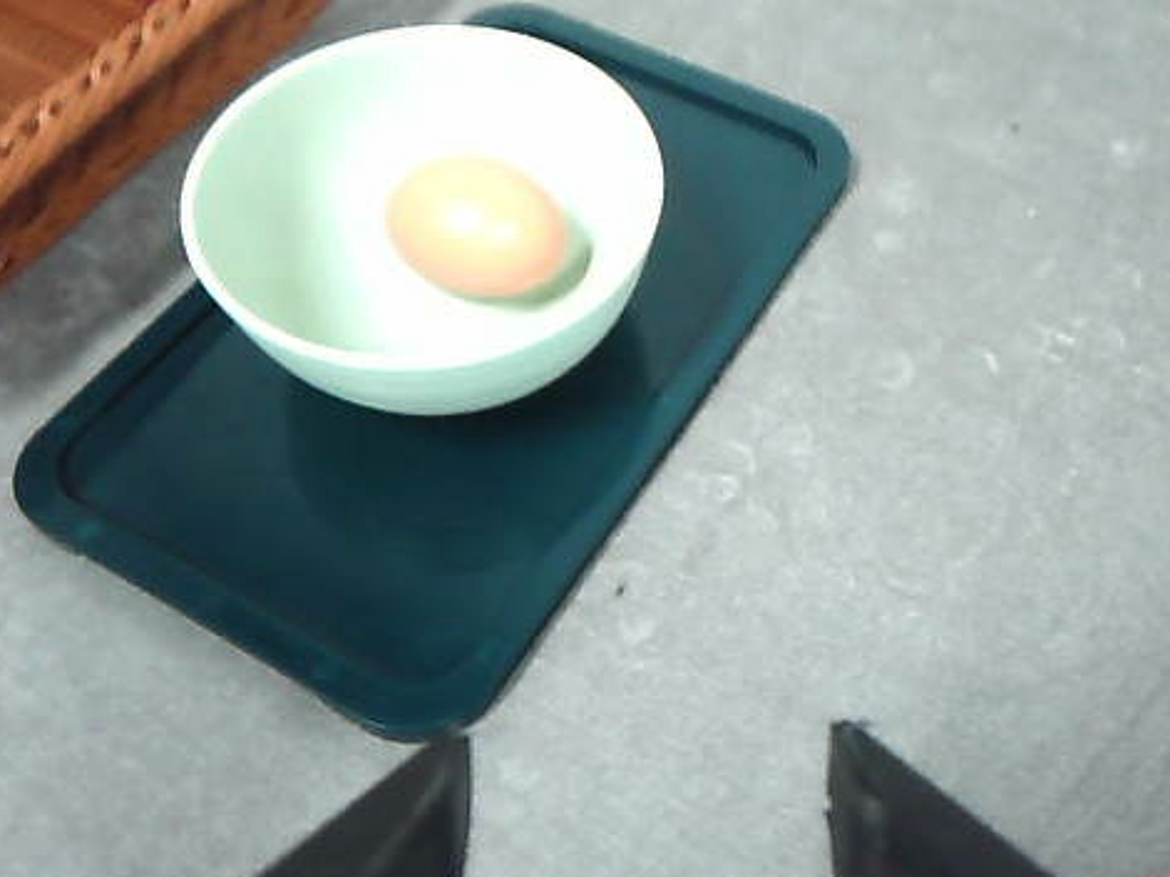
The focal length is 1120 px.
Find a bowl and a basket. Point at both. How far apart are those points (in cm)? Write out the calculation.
Bowl: at (294, 172), depth ≈ 34.8 cm
Basket: at (85, 80), depth ≈ 34.4 cm
Difference across the image ≈ 6.8 cm
Depth difference = 34.8 − 34.4 = 0.4 cm
Straight-line distance = √(difference across the image² + depth difference²) = √(6.8² + 0.4²) = 6.8 cm
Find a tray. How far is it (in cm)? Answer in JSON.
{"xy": [388, 557], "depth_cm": 32.5}
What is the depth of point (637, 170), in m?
0.325
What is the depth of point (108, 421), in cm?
34.7
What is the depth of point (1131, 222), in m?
0.399
